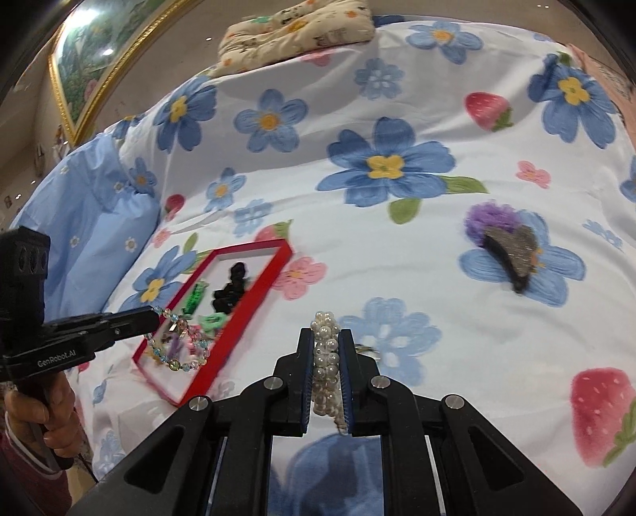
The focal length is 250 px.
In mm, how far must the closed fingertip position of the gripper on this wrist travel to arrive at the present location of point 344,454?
94

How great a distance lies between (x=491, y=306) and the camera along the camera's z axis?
0.657 ft

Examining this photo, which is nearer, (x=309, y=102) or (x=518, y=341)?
(x=518, y=341)

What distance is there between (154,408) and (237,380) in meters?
0.120

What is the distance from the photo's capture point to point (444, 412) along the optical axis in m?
0.062

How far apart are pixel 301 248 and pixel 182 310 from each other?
24.2 centimetres

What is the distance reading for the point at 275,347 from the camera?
266mm

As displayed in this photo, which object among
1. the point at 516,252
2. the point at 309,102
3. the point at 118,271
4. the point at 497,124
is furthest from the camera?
the point at 118,271

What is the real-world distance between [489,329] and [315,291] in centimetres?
20.7

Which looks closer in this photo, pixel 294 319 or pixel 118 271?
pixel 294 319

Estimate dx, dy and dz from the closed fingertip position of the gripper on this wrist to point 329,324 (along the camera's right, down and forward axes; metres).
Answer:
(0.002, -0.008, 0.004)

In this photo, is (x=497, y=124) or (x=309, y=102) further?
(x=309, y=102)

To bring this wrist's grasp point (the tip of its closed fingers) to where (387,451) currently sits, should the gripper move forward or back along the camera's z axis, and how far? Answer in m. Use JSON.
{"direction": "back", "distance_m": 0.077}

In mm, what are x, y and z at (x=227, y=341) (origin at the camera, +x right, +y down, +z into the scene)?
(-116, 84, 272)

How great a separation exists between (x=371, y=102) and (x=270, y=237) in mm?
371

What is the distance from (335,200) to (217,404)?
0.416 meters

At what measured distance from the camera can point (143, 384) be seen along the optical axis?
256 millimetres

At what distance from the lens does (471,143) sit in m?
0.393

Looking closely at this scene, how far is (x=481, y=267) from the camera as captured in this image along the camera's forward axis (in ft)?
0.777

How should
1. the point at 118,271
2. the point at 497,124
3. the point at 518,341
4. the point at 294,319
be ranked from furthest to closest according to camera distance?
1. the point at 118,271
2. the point at 497,124
3. the point at 294,319
4. the point at 518,341

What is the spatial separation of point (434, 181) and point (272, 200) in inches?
13.44

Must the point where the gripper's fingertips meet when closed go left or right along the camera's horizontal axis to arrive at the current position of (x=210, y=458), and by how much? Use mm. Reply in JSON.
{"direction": "left", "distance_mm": 36}

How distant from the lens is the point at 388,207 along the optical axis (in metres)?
0.367

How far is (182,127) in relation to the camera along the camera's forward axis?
0.512 meters

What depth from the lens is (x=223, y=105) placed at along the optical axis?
471 mm

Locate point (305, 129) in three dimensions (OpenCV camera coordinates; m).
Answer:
(-0.041, -0.328, 0.491)

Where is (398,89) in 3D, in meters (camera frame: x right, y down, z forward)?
(0.164, -0.399, 0.404)
